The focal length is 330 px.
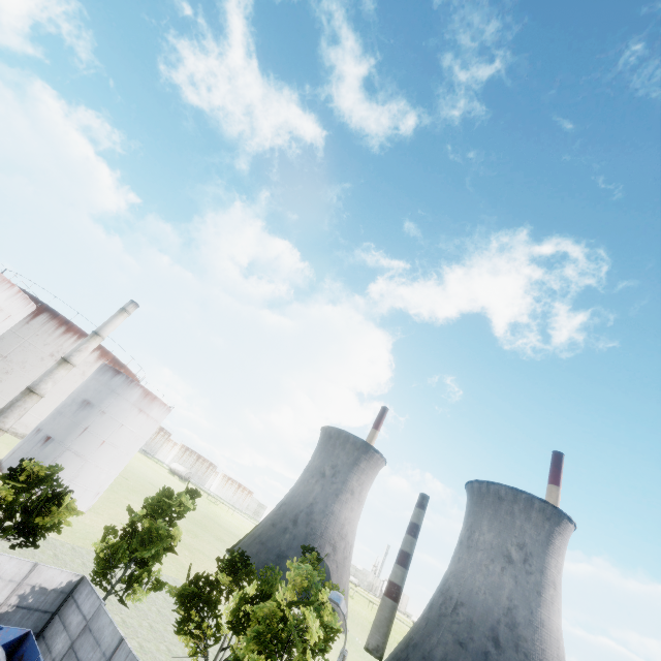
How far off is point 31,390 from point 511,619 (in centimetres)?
8880

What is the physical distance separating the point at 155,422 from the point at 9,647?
4023 cm

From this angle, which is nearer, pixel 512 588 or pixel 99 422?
pixel 99 422

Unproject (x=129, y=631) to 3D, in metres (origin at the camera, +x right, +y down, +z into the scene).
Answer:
(-15.44, 23.14, 25.41)

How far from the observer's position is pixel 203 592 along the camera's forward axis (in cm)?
1944

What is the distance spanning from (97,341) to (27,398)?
9720mm

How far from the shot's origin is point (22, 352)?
6731 cm

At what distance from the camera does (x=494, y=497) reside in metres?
79.4

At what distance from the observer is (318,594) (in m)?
16.5

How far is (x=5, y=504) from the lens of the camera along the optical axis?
1848cm

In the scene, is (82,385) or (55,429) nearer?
(55,429)

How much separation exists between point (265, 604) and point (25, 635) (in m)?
10.9

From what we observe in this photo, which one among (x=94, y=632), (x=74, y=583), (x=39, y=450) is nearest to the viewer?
(x=94, y=632)

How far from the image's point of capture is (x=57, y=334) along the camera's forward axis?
233 feet

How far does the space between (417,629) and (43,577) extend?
79.8m

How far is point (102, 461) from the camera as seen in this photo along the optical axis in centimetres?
4616

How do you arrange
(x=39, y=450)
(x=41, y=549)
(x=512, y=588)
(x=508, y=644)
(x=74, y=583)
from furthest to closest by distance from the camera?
(x=512, y=588) → (x=508, y=644) → (x=39, y=450) → (x=41, y=549) → (x=74, y=583)

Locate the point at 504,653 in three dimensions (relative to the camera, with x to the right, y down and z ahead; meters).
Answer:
(31.41, 58.26, 59.66)

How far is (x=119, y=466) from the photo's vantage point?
48.9m

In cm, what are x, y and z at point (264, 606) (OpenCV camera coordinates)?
(-301, 1266, 1515)

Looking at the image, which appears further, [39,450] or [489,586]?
[489,586]

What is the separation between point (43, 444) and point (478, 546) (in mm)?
84812

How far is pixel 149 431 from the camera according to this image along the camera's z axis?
5197 cm
